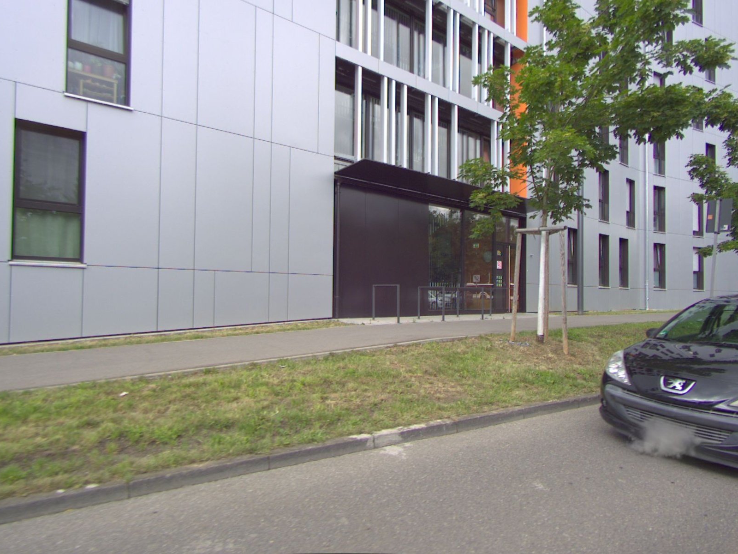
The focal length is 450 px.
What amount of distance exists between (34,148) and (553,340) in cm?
958

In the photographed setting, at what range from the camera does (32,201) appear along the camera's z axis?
737 cm

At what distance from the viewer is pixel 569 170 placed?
7712mm

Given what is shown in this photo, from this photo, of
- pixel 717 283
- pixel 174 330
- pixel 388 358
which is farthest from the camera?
pixel 717 283

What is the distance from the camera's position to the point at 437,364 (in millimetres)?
6458

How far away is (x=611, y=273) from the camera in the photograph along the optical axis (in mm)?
21357

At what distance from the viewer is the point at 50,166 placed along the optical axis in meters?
7.62

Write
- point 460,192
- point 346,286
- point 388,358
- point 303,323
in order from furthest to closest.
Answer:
point 460,192 → point 346,286 → point 303,323 → point 388,358

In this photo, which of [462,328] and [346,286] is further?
[346,286]

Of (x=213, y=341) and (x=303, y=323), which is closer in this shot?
(x=213, y=341)

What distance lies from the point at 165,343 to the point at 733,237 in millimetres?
15902

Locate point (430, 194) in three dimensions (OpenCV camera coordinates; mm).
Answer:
(1803, -2339, 13500)

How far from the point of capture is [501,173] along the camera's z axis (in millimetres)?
8001

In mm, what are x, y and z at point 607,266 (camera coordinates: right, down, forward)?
(10865, -463, 21300)

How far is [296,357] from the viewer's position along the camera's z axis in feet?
20.0

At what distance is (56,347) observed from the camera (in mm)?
6884

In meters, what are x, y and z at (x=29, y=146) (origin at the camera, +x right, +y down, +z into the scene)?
(-5.77, -2.13, 7.45)

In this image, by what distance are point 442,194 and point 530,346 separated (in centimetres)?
692

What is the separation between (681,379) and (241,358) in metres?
4.84

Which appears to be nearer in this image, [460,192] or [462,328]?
[462,328]

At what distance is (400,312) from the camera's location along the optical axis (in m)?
12.8

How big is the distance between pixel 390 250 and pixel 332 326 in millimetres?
4071

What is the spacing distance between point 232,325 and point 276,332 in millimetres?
1427
